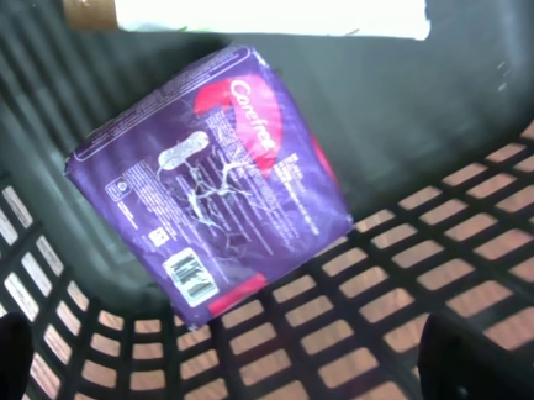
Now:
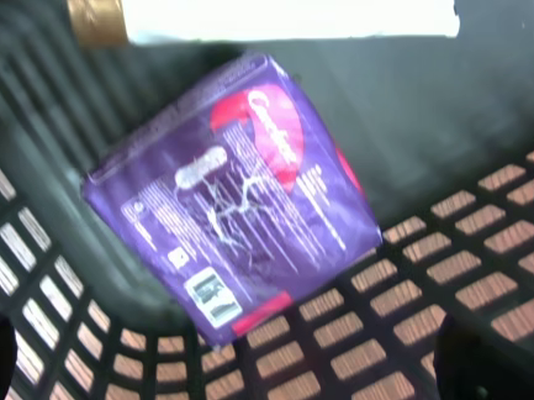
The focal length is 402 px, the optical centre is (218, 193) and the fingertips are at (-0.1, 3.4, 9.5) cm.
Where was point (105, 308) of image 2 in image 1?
[84, 289]
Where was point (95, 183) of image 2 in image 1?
[80, 161]
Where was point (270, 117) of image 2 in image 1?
[251, 106]
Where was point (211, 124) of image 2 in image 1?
[194, 109]
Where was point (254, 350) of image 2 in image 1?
[229, 329]
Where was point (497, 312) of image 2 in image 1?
[454, 293]
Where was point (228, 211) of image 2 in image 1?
[208, 194]
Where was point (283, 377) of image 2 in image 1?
[256, 354]
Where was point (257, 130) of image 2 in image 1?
[238, 117]
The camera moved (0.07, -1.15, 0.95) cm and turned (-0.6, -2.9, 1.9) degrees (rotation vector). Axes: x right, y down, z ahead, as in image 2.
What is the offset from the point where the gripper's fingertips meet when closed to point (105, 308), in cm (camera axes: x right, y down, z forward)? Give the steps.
Same point in image 1: (84, 289)
Lens distortion: small
Corrected for the turn = (84, 289) rotated by (0.6, 2.9, -1.9) degrees = (110, 287)
Shift in y = 287 − 308 = -21 px
Pixels from centre = 287 − 193 = 94 px
Depth = (focal length × move down − pixels from centre × move ahead) / shift = (402 × (-1.15) − 94 × 0.95) / (-21) = (-462.3 − 89.3) / (-21) = -551.6 / (-21) = 26.3 cm
Right of the camera = (x − centre x) × depth / focal length = (105 − 218) × 26.3 / 402 = -7.4 cm
Down from the camera = (y − centre y) × depth / focal length = (308 − 193) × 26.3 / 402 = 7.5 cm
From the fingertips = (right, down, depth) − fingertips = (-7.4, 7.5, 26.3) − (-0.1, 3.4, 9.5) = (-7.3, 4.1, 16.8) cm
Would closing now pinch that exact spot? no
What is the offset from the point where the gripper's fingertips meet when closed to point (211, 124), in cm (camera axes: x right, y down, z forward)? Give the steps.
Same point in image 1: (194, 109)
Lens distortion: small
Corrected for the turn = (194, 109) rotated by (0.6, 2.9, -1.9) degrees = (212, 105)
Shift in y = 105 − 124 = -19 px
Pixels from centre = 105 − 193 = -88 px
Depth = (focal length × move down − pixels from centre × move ahead) / shift = (402 × (-1.15) − (-88) × 0.95) / (-19) = (-462.3 − (-83.6)) / (-19) = -378.7 / (-19) = 19.9 cm
Right of the camera = (x − centre x) × depth / focal length = (211 − 218) × 19.9 / 402 = -0.3 cm
Down from the camera = (y − centre y) × depth / focal length = (124 − 193) × 19.9 / 402 = -3.4 cm
From the fingertips = (right, down, depth) − fingertips = (-0.3, -3.4, 19.9) − (-0.1, 3.4, 9.5) = (-0.2, -6.8, 10.4) cm
Would closing now pinch that exact spot? no
